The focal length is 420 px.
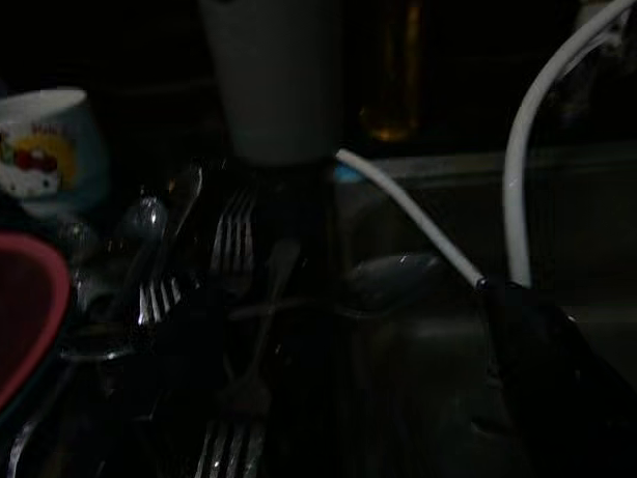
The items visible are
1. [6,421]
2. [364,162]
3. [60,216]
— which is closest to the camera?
[6,421]

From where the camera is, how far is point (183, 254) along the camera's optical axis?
0.252m

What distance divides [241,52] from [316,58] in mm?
61

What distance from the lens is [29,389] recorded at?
0.184 m

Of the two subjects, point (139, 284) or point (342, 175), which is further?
point (342, 175)

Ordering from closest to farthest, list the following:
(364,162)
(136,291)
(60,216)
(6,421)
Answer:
1. (6,421)
2. (136,291)
3. (60,216)
4. (364,162)

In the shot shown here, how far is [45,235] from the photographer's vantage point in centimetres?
29.8

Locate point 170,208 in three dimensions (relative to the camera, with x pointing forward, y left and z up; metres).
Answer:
(0.288, 0.101, 0.021)

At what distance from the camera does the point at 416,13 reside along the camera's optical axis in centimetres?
36.0

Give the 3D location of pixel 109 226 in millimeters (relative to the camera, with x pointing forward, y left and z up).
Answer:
(307, 152, 9)

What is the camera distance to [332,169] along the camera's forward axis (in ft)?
1.327

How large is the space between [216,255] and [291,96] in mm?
168

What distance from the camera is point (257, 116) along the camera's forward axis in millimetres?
363

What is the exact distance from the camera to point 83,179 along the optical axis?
33.7 centimetres

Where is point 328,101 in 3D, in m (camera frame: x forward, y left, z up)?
(0.371, -0.008, 0.122)

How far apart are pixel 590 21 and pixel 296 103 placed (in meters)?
0.222

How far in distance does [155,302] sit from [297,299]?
0.244 ft

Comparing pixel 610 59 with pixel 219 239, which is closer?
pixel 219 239

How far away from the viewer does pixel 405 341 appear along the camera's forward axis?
0.464 meters

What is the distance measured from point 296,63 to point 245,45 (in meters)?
0.042

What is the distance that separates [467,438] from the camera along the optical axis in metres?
0.397

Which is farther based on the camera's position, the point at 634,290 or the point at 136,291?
the point at 634,290

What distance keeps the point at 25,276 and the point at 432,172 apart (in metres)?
0.333
